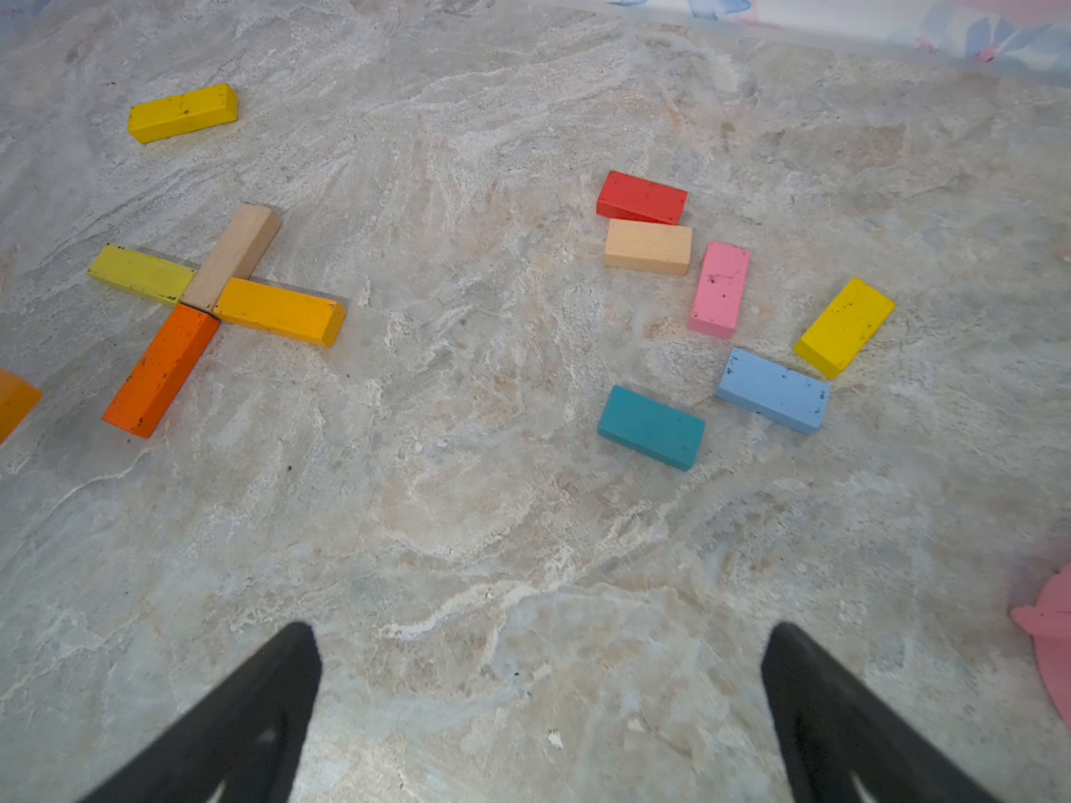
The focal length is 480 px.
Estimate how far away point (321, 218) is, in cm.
38.6
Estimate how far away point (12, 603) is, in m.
0.296
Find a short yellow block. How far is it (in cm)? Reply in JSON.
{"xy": [256, 305], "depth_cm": 34.3}
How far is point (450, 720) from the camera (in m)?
0.258
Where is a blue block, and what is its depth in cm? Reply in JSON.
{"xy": [639, 423], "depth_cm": 29.4}
